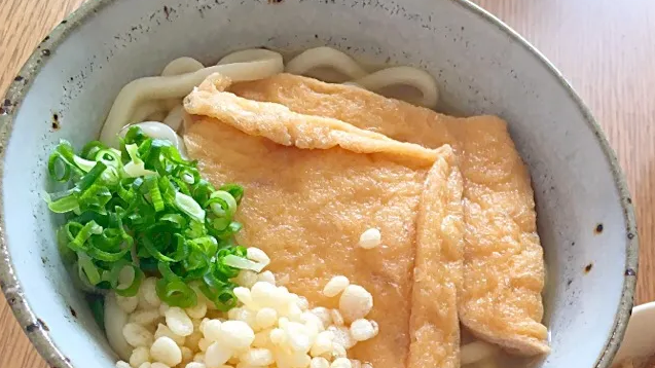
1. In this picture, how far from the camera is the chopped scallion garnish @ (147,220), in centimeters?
29.1 cm.
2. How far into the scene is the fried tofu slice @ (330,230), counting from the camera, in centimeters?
31.6 cm.
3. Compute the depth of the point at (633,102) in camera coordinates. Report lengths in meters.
0.387 m.
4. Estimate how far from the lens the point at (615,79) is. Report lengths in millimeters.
390 mm.
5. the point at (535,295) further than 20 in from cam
No.
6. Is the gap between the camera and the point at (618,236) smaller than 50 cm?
Yes.
